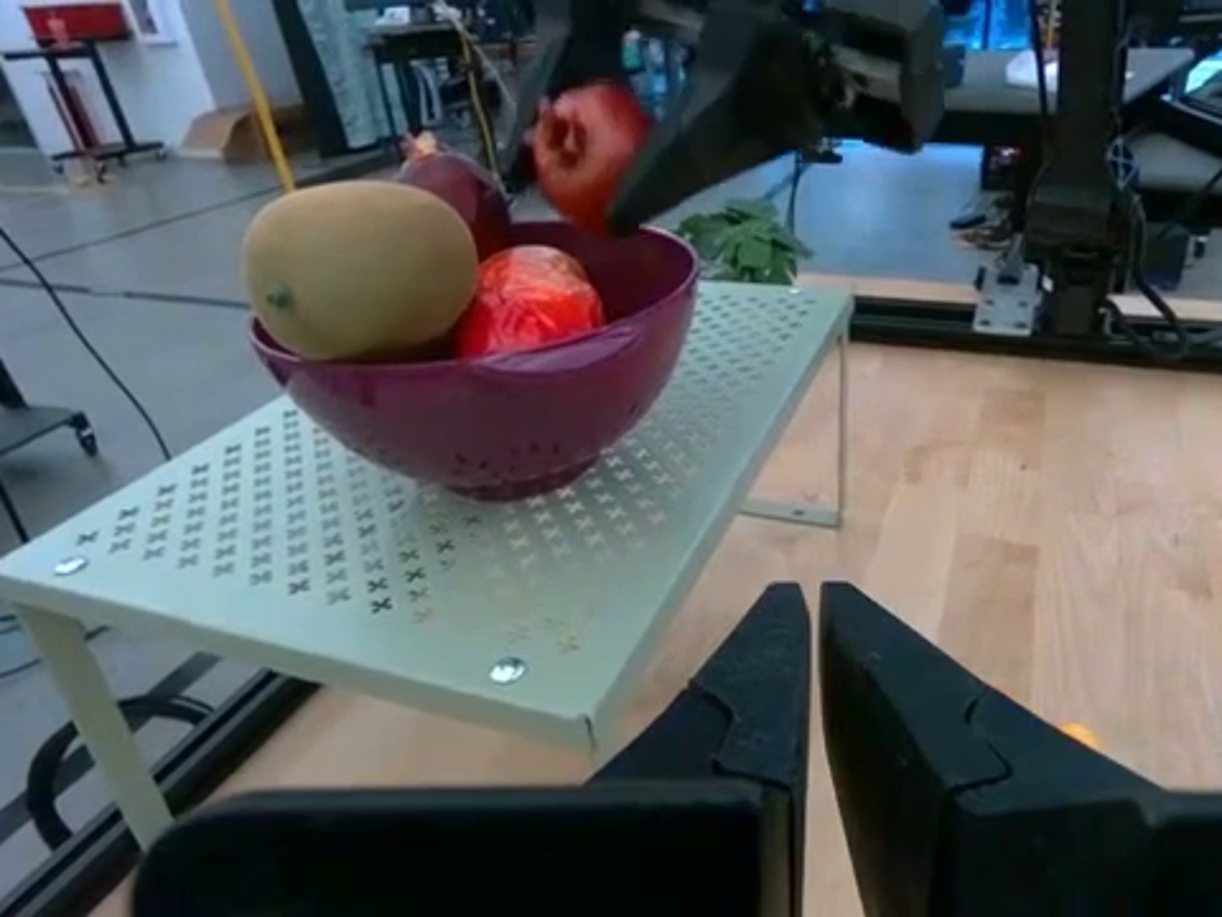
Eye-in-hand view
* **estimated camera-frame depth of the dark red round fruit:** 10 inches
